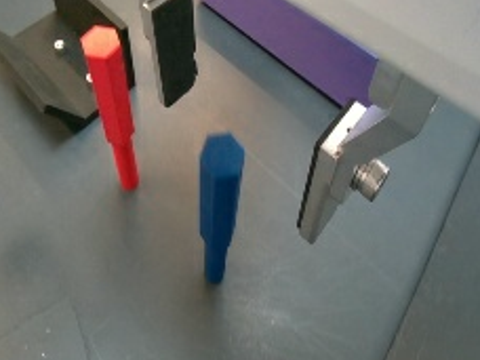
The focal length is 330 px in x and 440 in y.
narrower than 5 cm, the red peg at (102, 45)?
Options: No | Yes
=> Yes
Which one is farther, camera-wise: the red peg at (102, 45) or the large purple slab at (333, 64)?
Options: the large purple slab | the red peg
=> the large purple slab
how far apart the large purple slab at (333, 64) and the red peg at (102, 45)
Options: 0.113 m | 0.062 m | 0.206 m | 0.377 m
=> 0.206 m
